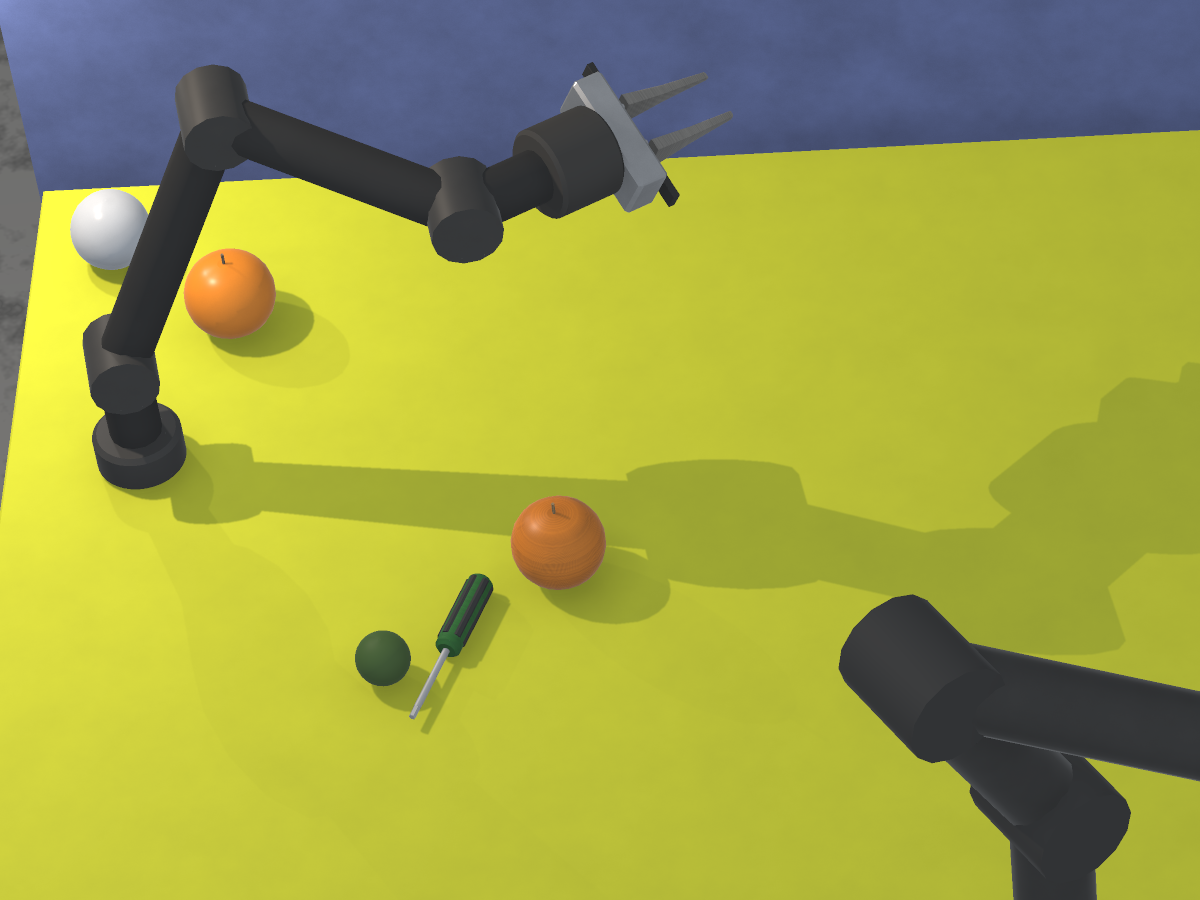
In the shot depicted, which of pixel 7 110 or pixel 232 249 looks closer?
pixel 232 249

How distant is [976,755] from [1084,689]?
0.303ft

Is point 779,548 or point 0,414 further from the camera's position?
point 0,414

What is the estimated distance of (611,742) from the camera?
4138mm

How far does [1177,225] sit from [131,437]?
0.868 meters

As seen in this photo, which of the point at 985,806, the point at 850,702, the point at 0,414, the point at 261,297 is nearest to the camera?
the point at 985,806

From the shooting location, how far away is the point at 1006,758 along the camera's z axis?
368.7 centimetres

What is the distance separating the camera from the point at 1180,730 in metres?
3.639

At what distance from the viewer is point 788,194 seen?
4532 mm

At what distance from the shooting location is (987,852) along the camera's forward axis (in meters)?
4.029

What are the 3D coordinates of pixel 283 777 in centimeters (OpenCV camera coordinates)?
(-23.9, 24.8, 414.4)

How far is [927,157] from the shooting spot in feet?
14.919

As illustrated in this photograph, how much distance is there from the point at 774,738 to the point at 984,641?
183mm

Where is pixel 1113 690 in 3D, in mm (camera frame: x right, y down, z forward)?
(341, 160, 3636)

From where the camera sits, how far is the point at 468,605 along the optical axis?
422.0 centimetres

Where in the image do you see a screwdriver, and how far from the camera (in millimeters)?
(458, 627), 4205 millimeters

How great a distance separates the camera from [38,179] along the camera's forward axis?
15.246ft

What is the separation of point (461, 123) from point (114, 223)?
1.015 feet
